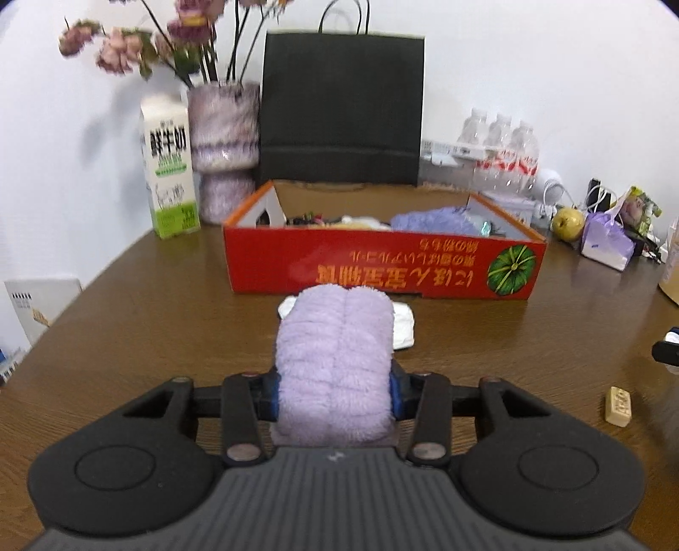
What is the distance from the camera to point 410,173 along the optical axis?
483 millimetres

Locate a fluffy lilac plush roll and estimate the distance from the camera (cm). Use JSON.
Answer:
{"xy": [334, 365], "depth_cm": 11.2}

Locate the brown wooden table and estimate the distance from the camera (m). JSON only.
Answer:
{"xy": [149, 305], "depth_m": 0.283}

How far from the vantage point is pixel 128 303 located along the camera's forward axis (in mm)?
284

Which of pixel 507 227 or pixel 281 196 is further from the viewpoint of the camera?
pixel 281 196

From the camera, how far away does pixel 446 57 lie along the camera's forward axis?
485 mm

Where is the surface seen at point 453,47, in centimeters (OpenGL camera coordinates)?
(23.2, 47.2, -47.2)

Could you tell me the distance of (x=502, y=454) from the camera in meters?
0.05

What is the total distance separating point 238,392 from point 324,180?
1.447 ft

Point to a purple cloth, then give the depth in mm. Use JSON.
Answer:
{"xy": [433, 221], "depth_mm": 369}

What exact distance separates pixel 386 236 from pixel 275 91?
12.59 inches

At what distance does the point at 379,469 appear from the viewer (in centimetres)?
5.4

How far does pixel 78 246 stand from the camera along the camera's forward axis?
604 millimetres

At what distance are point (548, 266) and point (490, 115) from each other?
1.169 ft

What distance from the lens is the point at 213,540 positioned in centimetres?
3.4

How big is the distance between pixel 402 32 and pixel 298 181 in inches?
14.66

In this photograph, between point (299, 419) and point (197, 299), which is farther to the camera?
point (197, 299)

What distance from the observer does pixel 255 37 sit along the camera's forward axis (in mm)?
449

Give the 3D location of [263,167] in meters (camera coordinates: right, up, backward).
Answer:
(-0.117, 0.182, -0.467)

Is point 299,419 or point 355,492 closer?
point 355,492

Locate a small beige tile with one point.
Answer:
(618,406)
